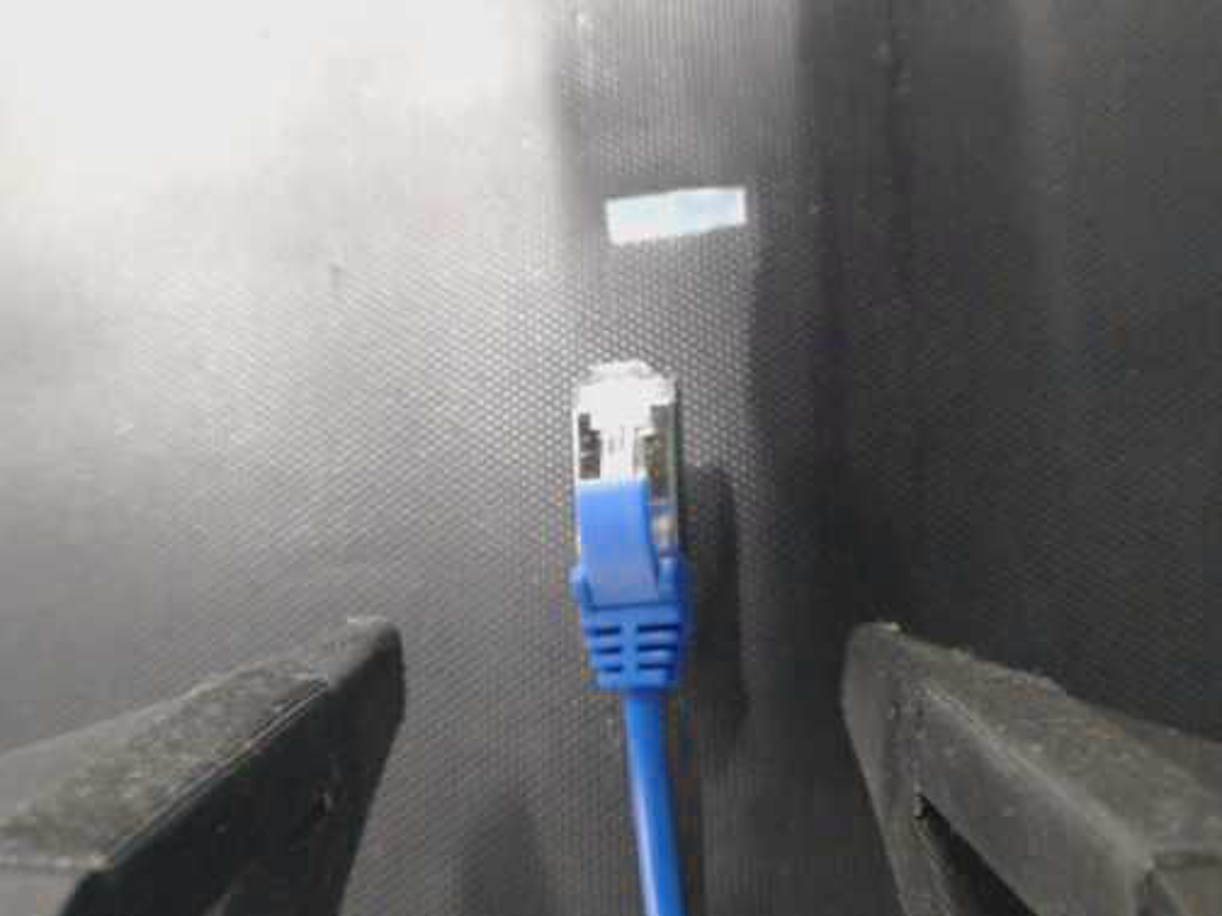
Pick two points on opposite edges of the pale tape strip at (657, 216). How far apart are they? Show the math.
Actual span: about 1.8 cm
Opposite edges: (605, 224), (747, 204)
Apparent span = sqrt((747 - 605)^2 + (224 - 204)^2) = 143 px
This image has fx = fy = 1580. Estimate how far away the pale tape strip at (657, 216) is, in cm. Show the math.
Distance from the camera = focal length * actual span / apparent span = 1580 * 1.8 / 143 = 19.9 cm
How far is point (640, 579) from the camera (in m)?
0.158
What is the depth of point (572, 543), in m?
0.190
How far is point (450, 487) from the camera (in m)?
0.194
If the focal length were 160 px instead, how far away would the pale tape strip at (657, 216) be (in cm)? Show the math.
Distance from the camera = focal length * actual span / apparent span = 160 * 1.8 / 143 = 2.0 cm
